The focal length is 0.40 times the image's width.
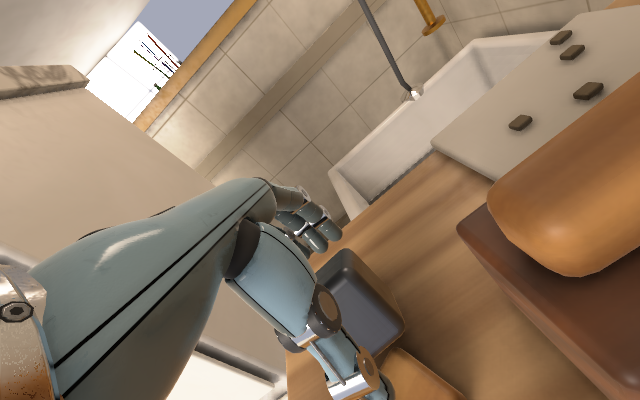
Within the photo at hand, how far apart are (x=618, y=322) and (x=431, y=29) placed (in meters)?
1.189

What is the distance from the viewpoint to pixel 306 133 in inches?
59.46

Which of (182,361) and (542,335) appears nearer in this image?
(182,361)

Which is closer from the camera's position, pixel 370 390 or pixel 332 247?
pixel 370 390

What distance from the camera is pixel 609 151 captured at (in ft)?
0.245

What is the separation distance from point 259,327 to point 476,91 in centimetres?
126.0

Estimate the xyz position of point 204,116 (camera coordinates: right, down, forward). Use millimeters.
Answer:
(-596, -431, 1385)

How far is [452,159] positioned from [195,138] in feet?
4.673

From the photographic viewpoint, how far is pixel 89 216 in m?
0.422

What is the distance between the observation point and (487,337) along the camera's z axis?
0.165m

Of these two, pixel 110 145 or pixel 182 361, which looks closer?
pixel 182 361

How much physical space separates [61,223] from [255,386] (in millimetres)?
402

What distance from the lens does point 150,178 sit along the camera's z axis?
0.599m

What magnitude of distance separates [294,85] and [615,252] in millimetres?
1444

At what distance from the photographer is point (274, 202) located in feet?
0.466

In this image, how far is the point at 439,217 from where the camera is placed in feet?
0.814

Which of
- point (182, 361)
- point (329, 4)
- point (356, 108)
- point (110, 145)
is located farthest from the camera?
point (356, 108)

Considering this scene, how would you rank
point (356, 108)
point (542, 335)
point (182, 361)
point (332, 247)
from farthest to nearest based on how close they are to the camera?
point (356, 108), point (332, 247), point (542, 335), point (182, 361)

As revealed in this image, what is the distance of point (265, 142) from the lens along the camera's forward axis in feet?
4.909

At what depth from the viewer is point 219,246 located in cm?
8.6

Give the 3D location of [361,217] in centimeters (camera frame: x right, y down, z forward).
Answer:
(5.1, 2.2, 33.0)

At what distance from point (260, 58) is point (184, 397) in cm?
133.2

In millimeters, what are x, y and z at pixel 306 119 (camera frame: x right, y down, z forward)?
(-74, -442, 1475)
